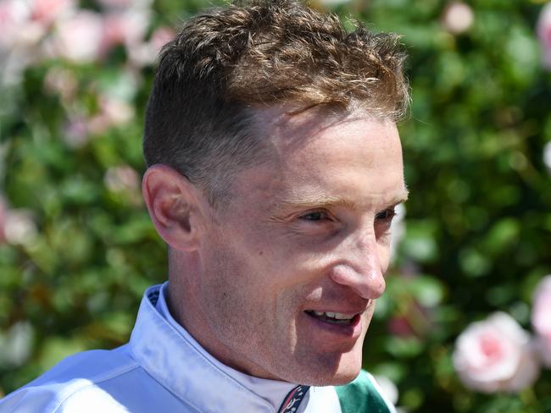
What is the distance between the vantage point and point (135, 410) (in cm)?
298

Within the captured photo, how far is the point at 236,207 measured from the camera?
9.84 ft

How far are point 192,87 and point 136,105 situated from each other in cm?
362

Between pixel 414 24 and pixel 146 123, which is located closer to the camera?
pixel 146 123

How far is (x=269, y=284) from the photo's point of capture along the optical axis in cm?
295

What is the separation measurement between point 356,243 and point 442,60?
11.9ft

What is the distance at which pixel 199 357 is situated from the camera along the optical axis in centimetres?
309

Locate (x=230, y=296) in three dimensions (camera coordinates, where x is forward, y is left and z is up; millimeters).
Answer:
(3025, 68, -137)

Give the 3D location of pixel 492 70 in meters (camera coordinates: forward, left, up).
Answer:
(6.71, -0.73, 0.46)

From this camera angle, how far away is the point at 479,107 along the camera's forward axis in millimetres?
6637

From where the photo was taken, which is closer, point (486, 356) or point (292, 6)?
point (292, 6)

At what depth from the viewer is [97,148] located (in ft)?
21.4

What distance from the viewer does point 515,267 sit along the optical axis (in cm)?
631

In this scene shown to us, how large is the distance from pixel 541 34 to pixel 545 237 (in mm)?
650

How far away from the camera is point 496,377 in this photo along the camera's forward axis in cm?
552

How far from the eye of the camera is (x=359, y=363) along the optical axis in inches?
120

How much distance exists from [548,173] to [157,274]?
1.31m

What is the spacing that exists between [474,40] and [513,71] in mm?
283

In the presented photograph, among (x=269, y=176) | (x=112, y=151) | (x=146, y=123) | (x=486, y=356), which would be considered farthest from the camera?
(x=112, y=151)

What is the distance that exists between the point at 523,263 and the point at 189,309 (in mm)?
3199

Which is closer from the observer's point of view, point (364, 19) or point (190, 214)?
point (190, 214)

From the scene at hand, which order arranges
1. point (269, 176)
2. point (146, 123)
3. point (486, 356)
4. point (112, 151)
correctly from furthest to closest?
point (112, 151) → point (486, 356) → point (146, 123) → point (269, 176)

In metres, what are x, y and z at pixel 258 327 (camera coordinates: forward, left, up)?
(2.98, 0.02, -0.18)
